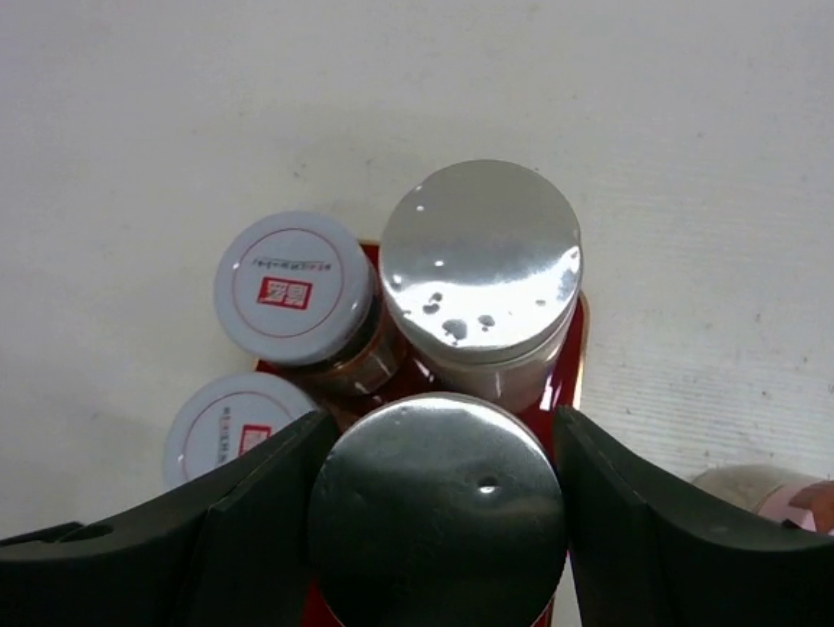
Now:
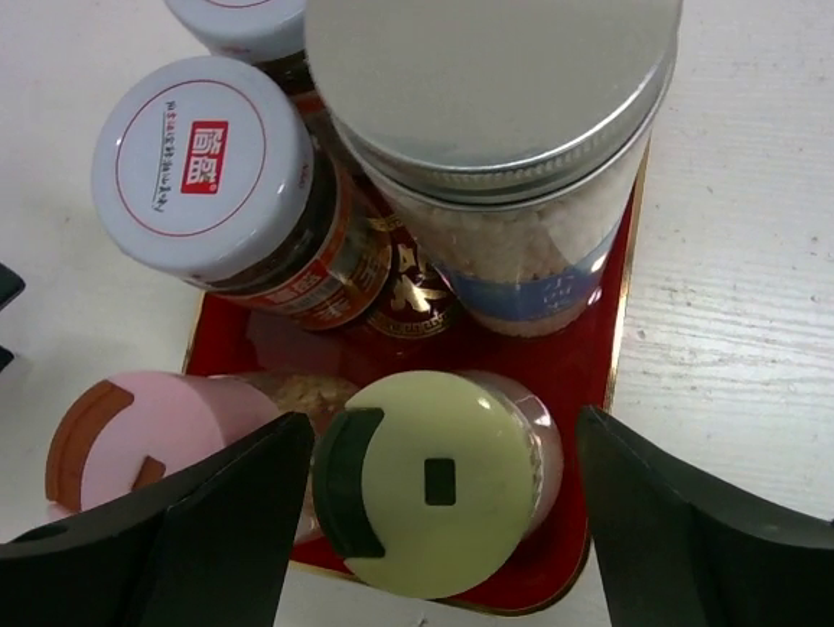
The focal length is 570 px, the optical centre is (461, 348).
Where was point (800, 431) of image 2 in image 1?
hidden
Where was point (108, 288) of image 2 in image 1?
[133, 482]
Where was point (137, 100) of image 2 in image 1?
[201, 406]
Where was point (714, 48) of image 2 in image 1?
[629, 299]
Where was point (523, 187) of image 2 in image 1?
moved
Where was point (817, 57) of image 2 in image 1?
[704, 311]
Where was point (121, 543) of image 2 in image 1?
on the gripper
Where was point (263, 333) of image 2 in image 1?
hidden
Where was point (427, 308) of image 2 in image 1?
hidden
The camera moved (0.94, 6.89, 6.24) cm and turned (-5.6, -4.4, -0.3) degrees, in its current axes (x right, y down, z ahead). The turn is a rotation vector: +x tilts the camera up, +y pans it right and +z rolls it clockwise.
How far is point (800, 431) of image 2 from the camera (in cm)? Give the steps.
Same point in image 1: hidden, so can't triangulate
Depth: about 20.7 cm
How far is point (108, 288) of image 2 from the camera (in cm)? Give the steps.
Same point in image 1: (133, 482)
Lens distortion: small
Without the rotation = (133, 482) rotated by (5.6, 4.4, 0.3) degrees = (193, 419)
Disparity in y = 419 - 288 = 131 px
Pixels from centre = 419 - 348 = 71 px
Depth = (focal length * move down - pixels from centre * move ahead) / disparity = (570 * 6.89 - 71 * 6.24) / 131 = (3927.3 - 443.04) / 131 = 3484.26 / 131 = 26.6 cm
